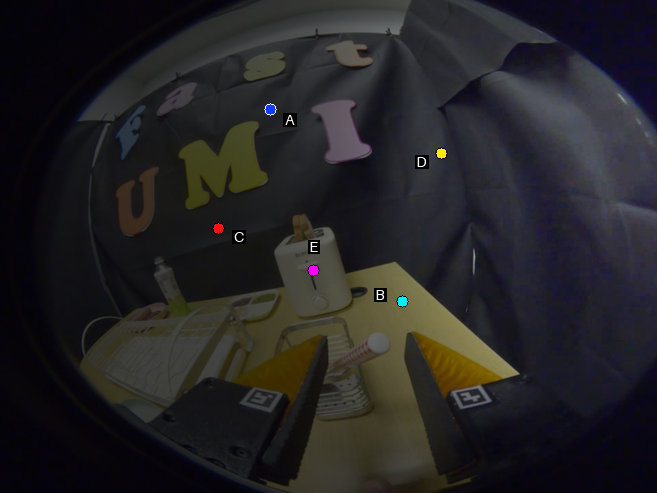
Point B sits 41 cm from the camera.
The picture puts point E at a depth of 40 cm.
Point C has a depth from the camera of 71 cm.
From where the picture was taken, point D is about 67 cm away.
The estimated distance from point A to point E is 70 cm.
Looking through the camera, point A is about 64 cm away.
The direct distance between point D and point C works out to 86 cm.
